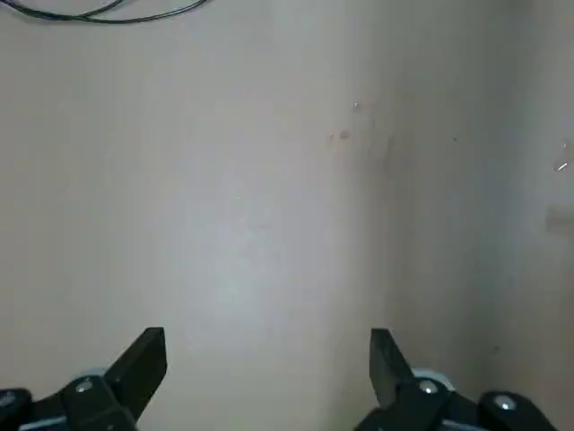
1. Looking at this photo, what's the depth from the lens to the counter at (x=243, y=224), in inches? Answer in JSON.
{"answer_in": 25.0}
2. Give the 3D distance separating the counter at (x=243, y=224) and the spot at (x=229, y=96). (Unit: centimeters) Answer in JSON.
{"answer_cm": 22.7}
